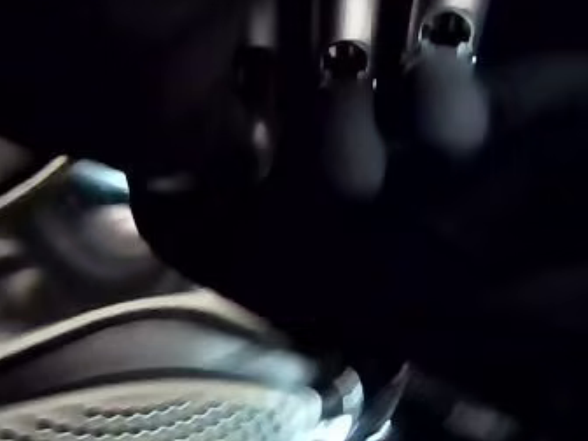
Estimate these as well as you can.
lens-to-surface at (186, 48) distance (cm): 6.7
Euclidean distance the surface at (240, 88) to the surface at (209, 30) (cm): 0.9
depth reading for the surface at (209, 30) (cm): 6.6
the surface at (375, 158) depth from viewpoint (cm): 8.2
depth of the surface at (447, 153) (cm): 8.4
